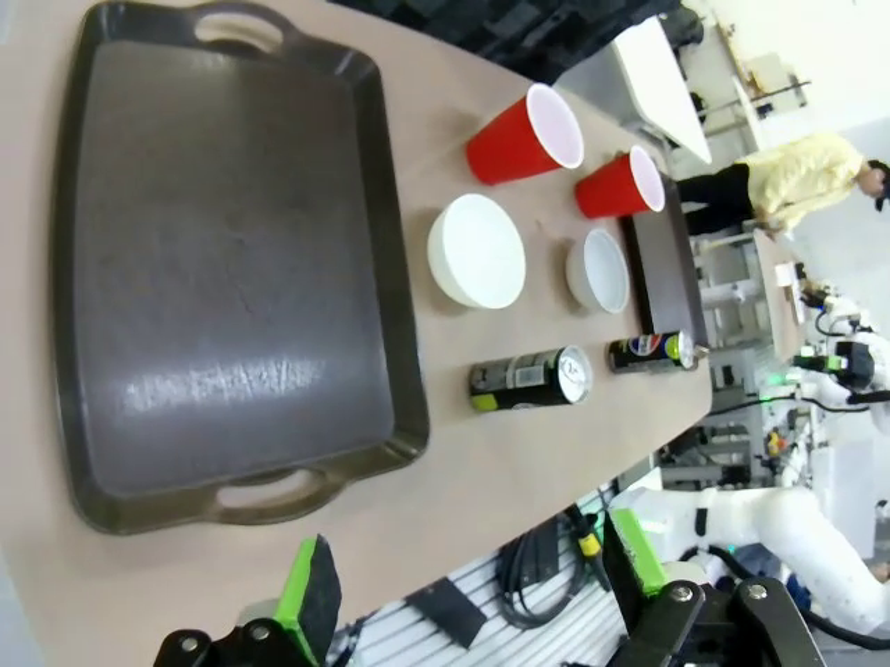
Between the tray at pixel column 237, row 341 and the red cup at pixel column 536, row 138, the lens is nearest to the tray.
The width of the can at pixel column 554, row 375 is 0.048 metres.
Of the can at pixel column 554, row 375 and the white bowl at pixel column 598, row 274, the one nearer the lens is the can.
